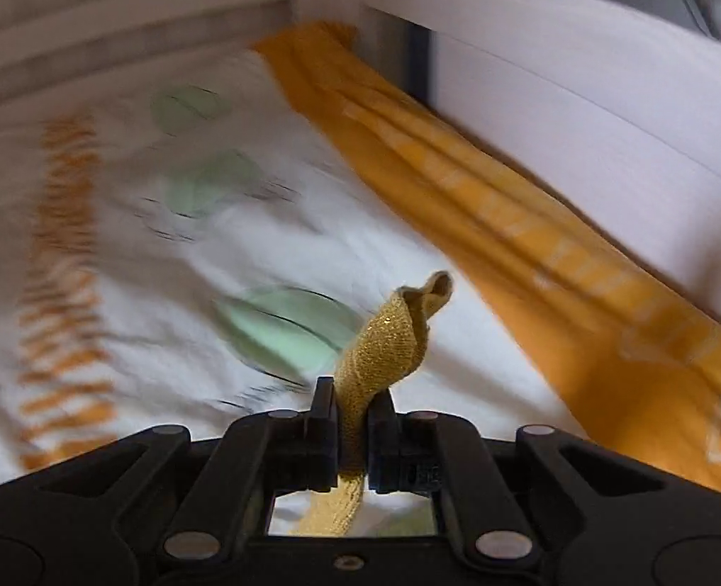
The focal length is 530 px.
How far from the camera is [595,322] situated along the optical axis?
424 millimetres

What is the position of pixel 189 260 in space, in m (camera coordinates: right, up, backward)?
(-0.183, 0.034, -0.548)

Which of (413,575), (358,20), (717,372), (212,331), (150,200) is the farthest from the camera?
(358,20)

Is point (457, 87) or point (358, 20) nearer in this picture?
point (457, 87)

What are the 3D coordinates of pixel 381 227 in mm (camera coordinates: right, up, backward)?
(21, 66, -535)

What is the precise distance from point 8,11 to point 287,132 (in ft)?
2.031

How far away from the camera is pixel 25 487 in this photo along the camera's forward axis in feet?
0.204

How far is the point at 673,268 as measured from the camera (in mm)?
469

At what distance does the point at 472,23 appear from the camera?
2.051ft

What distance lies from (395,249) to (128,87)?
0.679m

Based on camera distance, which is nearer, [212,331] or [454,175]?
[212,331]

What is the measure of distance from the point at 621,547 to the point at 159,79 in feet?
3.335

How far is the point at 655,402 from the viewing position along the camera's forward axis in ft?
1.179

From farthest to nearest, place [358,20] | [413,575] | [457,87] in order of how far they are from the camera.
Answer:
1. [358,20]
2. [457,87]
3. [413,575]

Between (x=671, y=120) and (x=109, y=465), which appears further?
(x=671, y=120)

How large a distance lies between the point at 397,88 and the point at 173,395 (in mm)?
607

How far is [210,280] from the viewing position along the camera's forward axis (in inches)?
20.64

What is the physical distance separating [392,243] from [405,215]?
0.048m

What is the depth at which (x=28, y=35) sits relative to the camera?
735 millimetres

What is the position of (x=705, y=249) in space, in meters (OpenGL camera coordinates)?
(0.328, 0.037, -0.425)

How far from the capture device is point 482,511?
0.065 m

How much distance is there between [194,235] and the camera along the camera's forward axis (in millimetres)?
575

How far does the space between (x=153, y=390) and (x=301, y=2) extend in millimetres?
809
